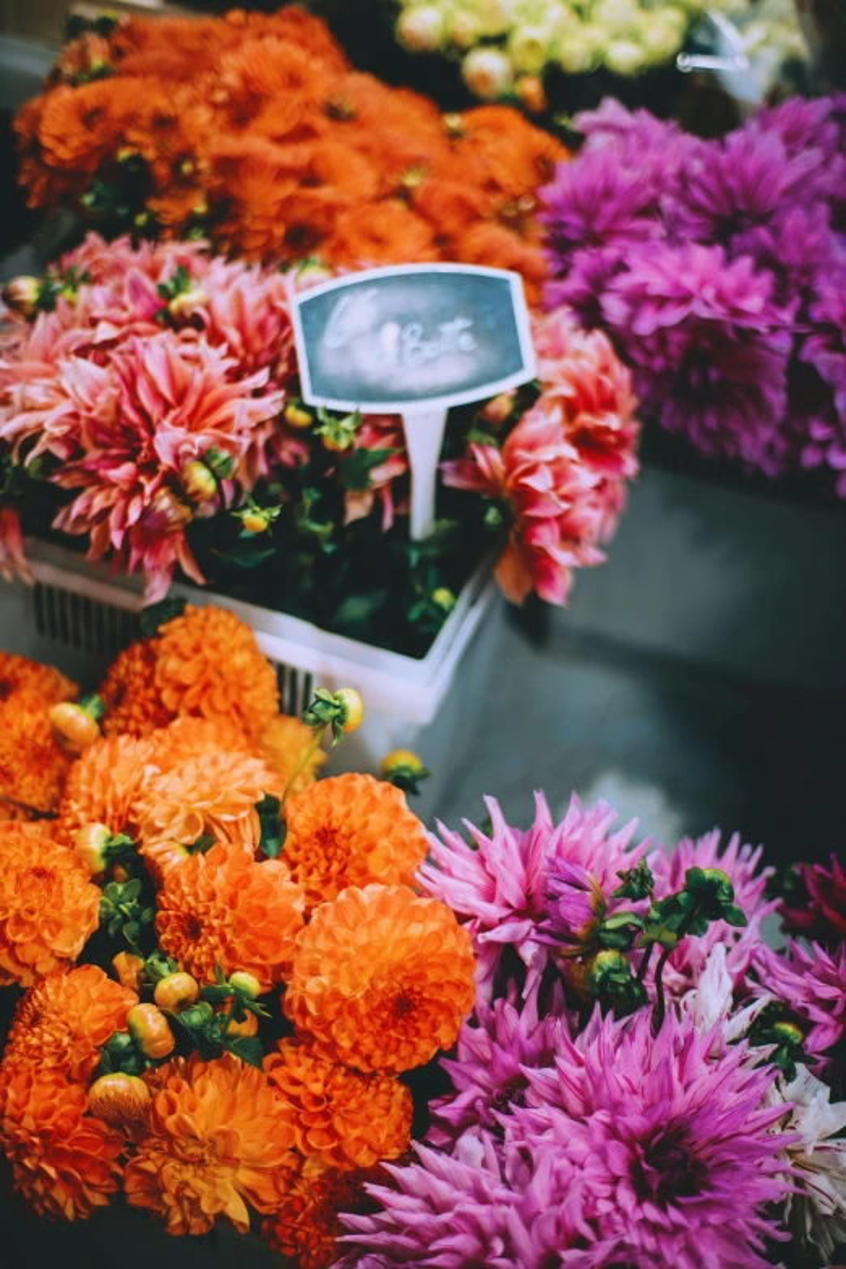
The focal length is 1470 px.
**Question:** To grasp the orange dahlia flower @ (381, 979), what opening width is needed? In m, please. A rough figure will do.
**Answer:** 0.07m

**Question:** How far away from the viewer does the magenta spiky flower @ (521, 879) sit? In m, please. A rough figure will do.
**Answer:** 0.55m

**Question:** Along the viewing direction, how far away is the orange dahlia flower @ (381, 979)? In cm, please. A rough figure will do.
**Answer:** 51cm

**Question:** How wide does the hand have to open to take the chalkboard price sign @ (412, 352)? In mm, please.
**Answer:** 102mm

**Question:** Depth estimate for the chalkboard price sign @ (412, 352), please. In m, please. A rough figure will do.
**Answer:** 0.65m

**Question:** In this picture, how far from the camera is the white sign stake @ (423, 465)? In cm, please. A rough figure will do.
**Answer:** 67cm

